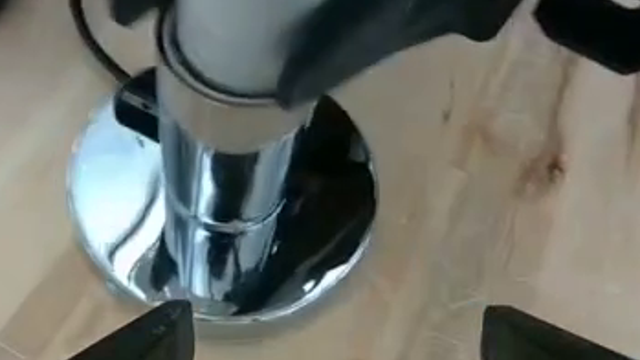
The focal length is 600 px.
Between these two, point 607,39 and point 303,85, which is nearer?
point 303,85

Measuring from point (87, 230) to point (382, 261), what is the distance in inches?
3.80

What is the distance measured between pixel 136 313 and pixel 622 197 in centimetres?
18.6

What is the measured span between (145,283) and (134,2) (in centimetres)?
9.0

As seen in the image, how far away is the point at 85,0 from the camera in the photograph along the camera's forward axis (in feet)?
0.756

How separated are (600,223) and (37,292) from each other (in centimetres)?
19.9

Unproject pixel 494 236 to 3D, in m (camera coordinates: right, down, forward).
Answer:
(0.061, 0.020, 0.216)

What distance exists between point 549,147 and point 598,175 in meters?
0.022

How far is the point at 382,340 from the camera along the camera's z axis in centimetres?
18.7

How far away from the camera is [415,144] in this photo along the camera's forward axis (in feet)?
0.754

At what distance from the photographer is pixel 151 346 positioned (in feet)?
0.265

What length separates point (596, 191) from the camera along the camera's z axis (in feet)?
0.779

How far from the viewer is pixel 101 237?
17.7 cm

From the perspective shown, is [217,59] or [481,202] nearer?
[217,59]

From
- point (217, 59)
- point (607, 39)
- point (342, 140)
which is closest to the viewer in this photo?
point (217, 59)

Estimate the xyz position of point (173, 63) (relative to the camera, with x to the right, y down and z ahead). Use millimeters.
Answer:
(-30, -23, 119)

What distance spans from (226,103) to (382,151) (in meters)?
0.111

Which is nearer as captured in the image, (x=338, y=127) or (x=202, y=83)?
(x=202, y=83)

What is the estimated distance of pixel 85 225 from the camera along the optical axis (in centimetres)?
17.9

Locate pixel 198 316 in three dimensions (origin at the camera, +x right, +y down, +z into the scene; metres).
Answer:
(-0.036, 0.041, 0.173)

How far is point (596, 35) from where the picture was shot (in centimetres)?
16.8

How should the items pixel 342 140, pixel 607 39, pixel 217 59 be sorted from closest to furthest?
pixel 217 59 < pixel 607 39 < pixel 342 140

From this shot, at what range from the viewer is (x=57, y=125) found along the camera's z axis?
0.200 metres
